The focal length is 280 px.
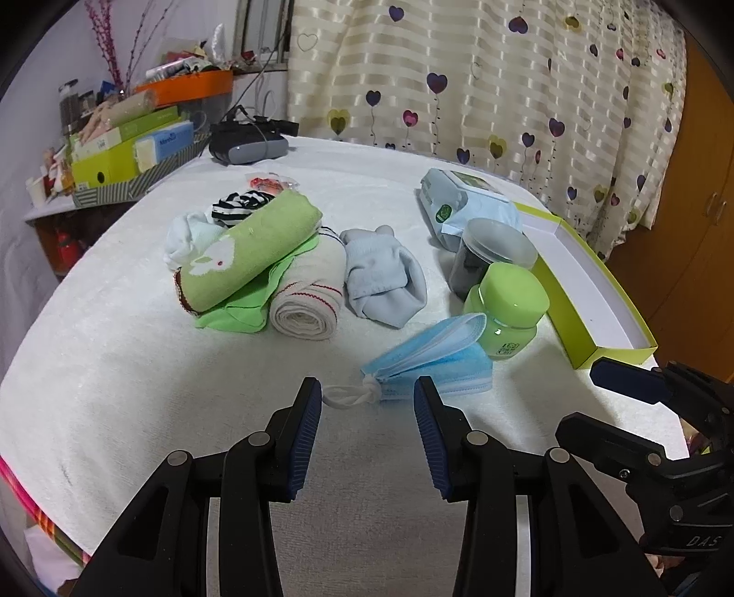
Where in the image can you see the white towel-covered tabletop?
[114,348]

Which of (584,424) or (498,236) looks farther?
(498,236)

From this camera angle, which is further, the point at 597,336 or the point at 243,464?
the point at 597,336

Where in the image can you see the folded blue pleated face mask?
(431, 362)

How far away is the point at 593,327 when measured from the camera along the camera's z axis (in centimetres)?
24.4

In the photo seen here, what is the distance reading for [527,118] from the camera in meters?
0.58

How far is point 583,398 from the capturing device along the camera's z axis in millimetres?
182

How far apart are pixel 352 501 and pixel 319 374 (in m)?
0.08

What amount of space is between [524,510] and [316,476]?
12.8 centimetres

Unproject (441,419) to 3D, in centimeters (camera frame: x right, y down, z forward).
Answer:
(2.5, 3.6, 8.8)

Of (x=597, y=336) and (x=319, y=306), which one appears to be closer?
(x=319, y=306)

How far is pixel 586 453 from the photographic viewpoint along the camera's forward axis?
0.265ft

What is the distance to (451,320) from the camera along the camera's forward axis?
17.8 cm

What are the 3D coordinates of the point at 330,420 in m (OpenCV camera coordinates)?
(-0.021, 0.063, 0.153)

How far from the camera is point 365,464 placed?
0.450 ft

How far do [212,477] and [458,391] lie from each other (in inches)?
5.83

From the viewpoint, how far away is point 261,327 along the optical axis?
181 mm

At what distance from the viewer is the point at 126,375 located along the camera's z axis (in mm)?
141

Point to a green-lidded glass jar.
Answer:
(504,307)

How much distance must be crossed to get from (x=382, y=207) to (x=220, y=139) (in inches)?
12.77
